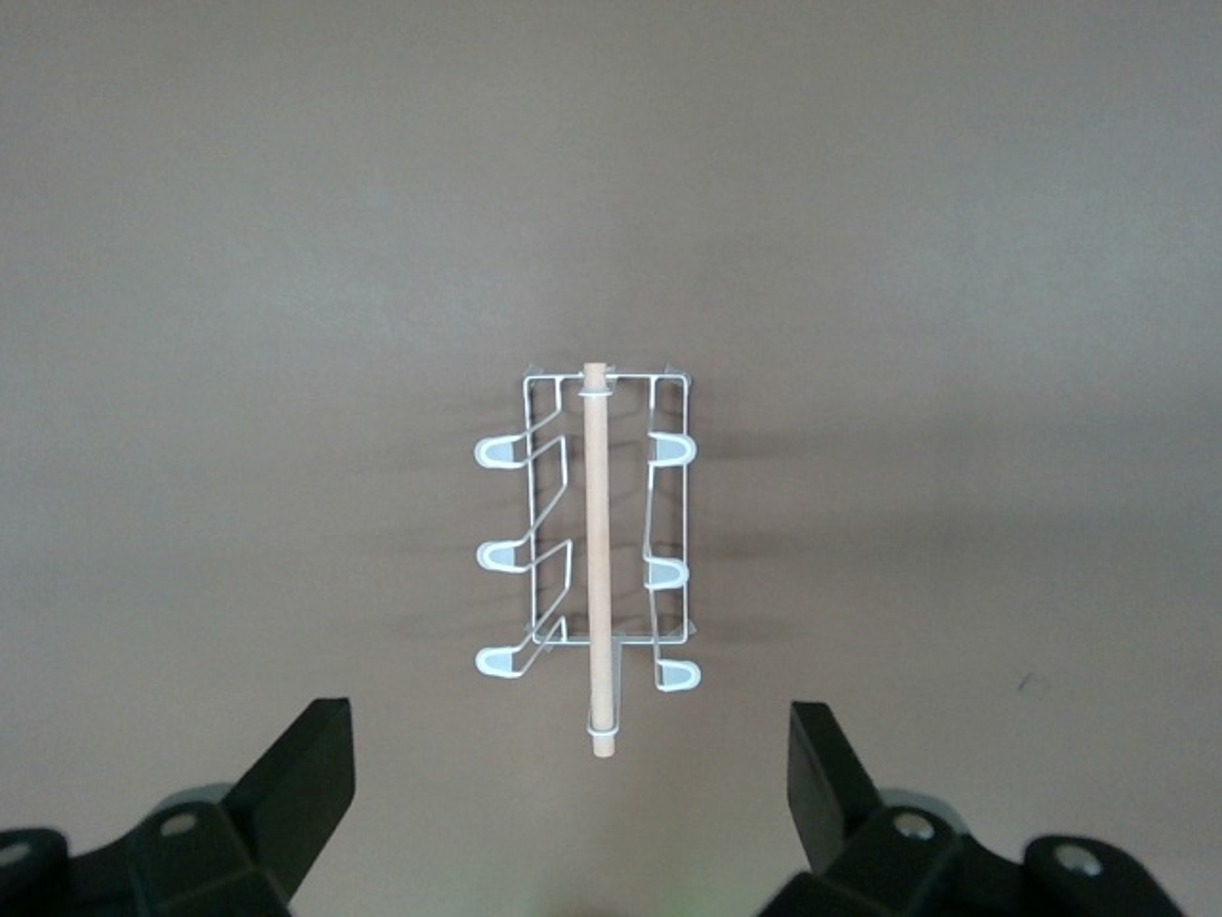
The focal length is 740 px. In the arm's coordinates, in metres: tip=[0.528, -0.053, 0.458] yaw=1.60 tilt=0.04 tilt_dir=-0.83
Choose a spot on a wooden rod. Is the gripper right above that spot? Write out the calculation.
Wooden rod: at (596, 371)
Going straight down, the gripper lands at: (624, 476)
Offset right in the image ~ -0.010 m
Offset up in the image ~ 0.085 m
Image right, in the arm's axes = (cos(yaw), sin(yaw)) = (cos(1.60), sin(1.60)) = (-0.029, 1.000)
Image up, in the arm's axes = (-sin(yaw), cos(yaw)) = (-1.000, -0.029)
Move = offset right * image right + offset up * image up = -0.010 * (-0.029, 1.000) + 0.085 * (-1.000, -0.029) = (-0.085, -0.012) m
Goal = tip + move = (0.528, -0.053) + (-0.085, -0.012) = (0.443, -0.065) m
Distance to move = sqrt((-0.085)**2 + (-0.012)**2) = 0.086 m
Lined up (within 0.02 m)? 0.086 >= 0.02, so no
